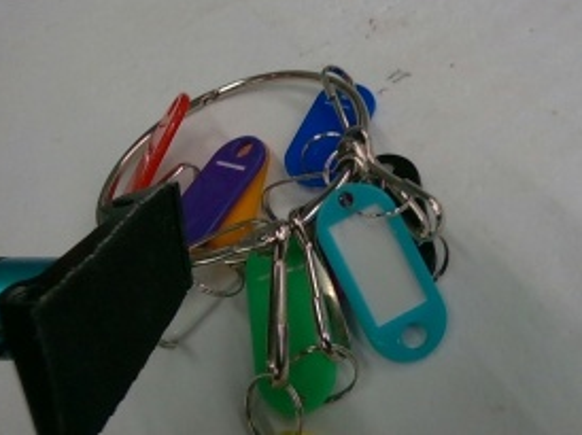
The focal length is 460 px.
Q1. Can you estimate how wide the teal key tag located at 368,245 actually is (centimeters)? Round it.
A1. 2 cm.

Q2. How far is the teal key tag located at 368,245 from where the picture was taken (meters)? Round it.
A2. 0.12 m.

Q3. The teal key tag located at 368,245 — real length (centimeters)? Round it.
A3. 5 cm.

